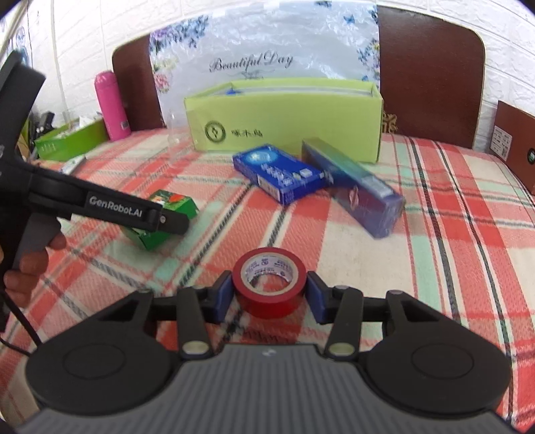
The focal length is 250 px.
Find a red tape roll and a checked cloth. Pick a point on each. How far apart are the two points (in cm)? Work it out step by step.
Red tape roll: pixel (281, 262), depth ≈ 14.2 cm
Checked cloth: pixel (459, 249), depth ≈ 17.7 cm
Offset in the image plane ≈ 16.9 cm
Depth offset = 17.7 - 14.2 = 3.5 cm
Distance = √(offset in the image plane² + depth offset²) = √(16.9² + 3.5²) = 17.3 cm
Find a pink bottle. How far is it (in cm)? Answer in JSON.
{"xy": [106, 86], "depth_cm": 45.9}
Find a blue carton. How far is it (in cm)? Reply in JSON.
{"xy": [279, 174], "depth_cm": 26.0}
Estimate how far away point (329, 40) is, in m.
0.339
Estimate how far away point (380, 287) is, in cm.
16.2
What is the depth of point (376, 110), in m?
0.252
